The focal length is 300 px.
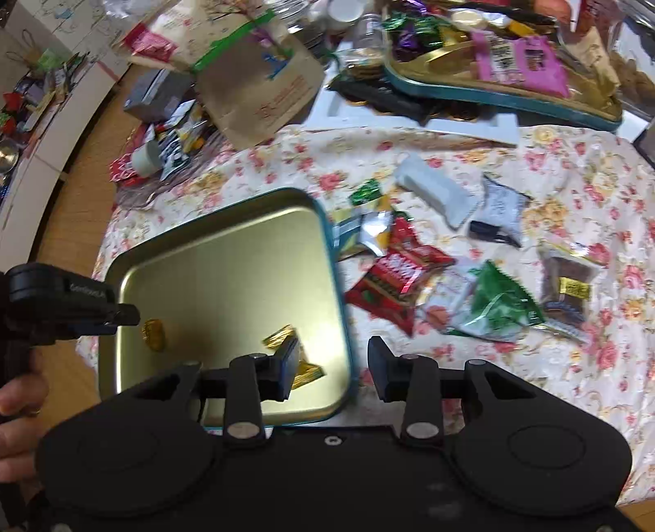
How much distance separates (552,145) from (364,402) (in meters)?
0.304

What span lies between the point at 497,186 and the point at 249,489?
10.52 inches

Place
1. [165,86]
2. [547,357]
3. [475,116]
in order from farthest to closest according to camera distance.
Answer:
1. [165,86]
2. [475,116]
3. [547,357]

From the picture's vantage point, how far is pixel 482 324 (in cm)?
20.6

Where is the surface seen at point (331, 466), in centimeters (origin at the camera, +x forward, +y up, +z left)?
(4.8, -3.6, 0.1)

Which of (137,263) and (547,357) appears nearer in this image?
(547,357)

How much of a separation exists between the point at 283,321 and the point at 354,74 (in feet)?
0.909

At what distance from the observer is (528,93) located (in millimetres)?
223

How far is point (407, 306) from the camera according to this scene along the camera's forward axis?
22.1cm

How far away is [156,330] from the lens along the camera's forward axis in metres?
0.296

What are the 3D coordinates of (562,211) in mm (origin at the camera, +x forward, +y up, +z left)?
(226, 54, -213)

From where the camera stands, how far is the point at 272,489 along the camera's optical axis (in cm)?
4.1

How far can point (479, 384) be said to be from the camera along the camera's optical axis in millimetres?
72

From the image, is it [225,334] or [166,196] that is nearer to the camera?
[225,334]

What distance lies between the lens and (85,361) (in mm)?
334

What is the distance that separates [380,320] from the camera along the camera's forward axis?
0.249 m

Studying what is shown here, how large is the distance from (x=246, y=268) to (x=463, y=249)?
0.675 feet
